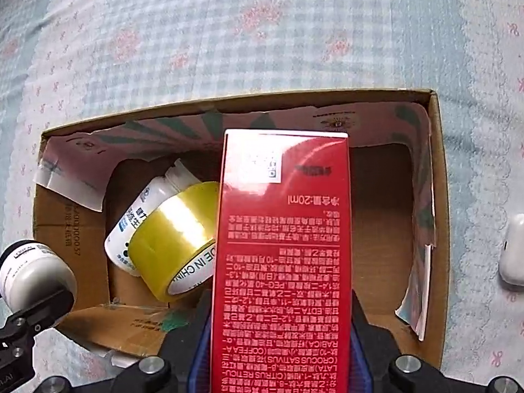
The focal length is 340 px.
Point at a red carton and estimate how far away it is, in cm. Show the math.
Position in the image: (283, 264)
Opposite edges: (214, 290), (351, 294)
Size in the image = √((351 - 214)² + (294 - 290)²) = 137 px
True size ≈ 3.8 cm
Distance from the camera = focal length · true size / size in the image = 340 · 3.8 / 137 = 9.4 cm
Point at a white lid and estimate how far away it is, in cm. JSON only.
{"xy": [179, 174], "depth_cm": 23.5}
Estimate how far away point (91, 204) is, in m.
0.270
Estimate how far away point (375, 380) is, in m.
0.071
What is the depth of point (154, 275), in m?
0.217
